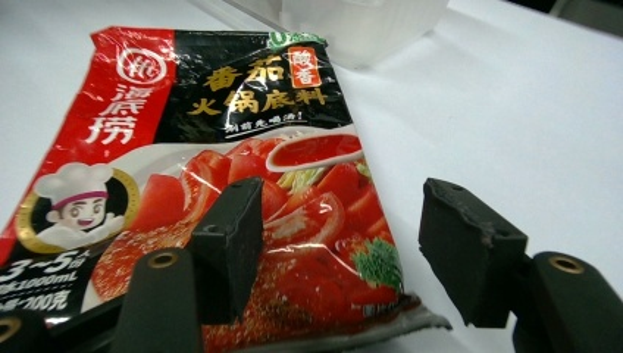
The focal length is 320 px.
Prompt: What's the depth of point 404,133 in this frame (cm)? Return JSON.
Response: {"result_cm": 20.4}

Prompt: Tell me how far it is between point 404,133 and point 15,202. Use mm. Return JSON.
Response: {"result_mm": 214}

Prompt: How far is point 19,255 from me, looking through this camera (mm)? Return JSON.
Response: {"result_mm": 104}

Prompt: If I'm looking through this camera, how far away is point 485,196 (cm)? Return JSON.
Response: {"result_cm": 17.4}

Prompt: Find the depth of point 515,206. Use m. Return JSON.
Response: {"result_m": 0.170}

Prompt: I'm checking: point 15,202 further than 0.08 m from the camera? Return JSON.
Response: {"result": true}

